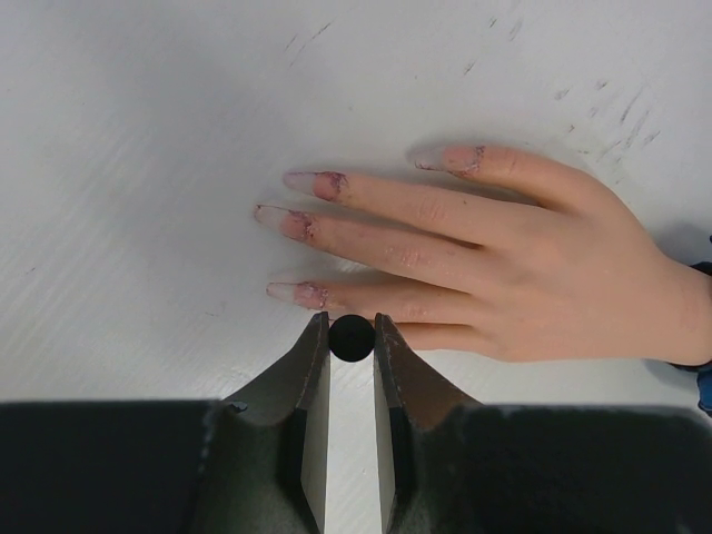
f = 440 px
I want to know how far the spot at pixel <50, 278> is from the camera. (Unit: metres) 0.161
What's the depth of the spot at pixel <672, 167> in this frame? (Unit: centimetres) 22.1
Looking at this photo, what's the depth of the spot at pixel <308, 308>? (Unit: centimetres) 18.3
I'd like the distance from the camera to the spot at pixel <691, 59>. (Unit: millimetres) 210
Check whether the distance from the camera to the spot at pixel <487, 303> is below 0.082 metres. nope
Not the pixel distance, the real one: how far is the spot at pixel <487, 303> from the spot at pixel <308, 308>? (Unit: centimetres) 7.3
